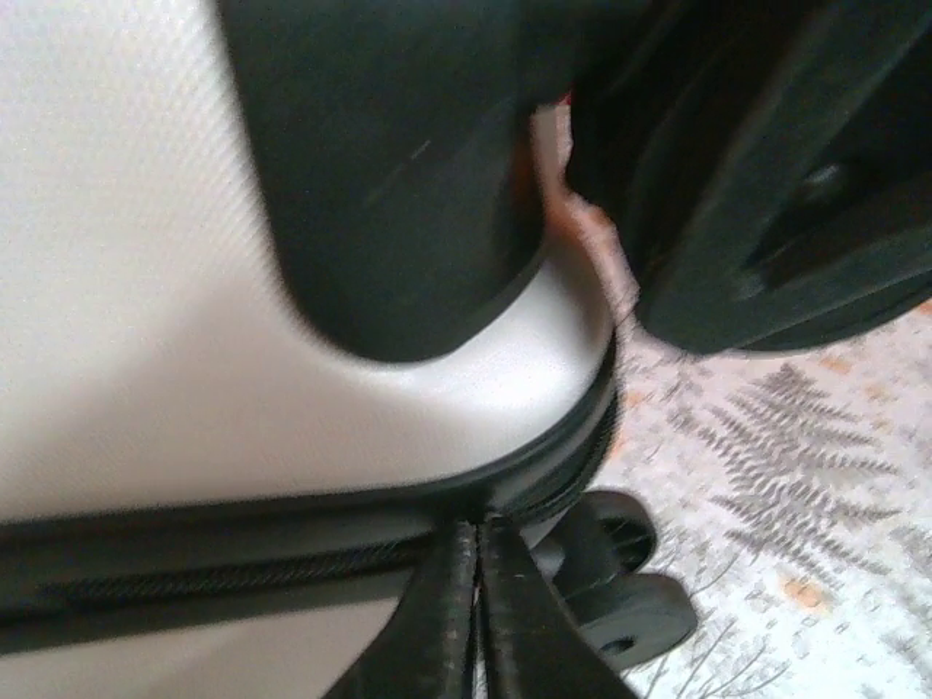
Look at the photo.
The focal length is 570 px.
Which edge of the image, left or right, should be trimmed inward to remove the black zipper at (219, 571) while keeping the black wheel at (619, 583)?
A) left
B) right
A
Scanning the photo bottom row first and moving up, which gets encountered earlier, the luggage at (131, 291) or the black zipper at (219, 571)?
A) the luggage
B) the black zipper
B
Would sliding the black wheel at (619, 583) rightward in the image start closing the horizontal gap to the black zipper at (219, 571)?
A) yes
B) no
B
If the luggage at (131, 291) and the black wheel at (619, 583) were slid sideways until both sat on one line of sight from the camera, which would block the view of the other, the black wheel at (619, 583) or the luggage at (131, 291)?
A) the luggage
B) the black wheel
A
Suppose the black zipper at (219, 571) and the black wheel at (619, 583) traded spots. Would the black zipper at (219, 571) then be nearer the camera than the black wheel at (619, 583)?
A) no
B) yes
A
